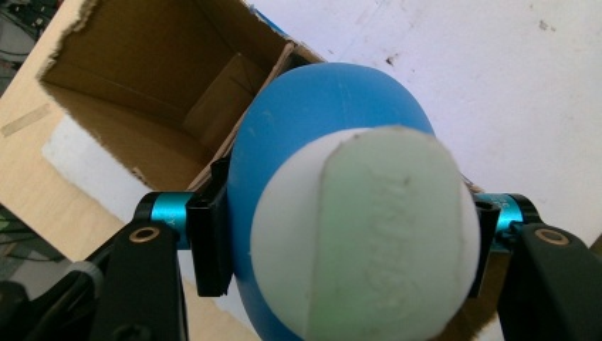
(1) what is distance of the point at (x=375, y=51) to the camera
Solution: Roughly 30.4 cm.
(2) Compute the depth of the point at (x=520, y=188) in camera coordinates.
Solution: Roughly 29.2 cm.
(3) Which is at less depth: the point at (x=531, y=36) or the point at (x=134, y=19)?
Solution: The point at (x=134, y=19).
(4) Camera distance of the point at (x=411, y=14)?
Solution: Roughly 30.2 cm.
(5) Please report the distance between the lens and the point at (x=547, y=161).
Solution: Roughly 29.1 cm.
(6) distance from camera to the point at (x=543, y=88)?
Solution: Roughly 29.2 cm.
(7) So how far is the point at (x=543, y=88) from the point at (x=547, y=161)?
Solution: Roughly 6.9 cm.
